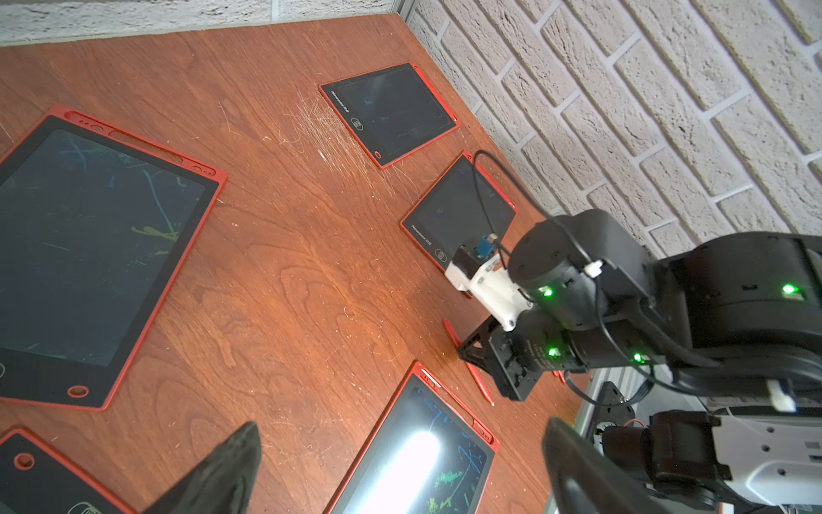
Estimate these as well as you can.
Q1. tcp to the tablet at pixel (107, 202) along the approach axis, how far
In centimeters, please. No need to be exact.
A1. 19 cm

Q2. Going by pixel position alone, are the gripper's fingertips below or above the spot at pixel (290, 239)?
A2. below

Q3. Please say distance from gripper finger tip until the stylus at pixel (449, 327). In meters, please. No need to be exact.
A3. 0.28 m

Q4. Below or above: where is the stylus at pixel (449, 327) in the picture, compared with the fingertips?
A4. above

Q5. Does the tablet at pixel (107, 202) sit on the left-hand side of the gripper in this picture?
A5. yes

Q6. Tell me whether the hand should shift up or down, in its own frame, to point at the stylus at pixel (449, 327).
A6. down

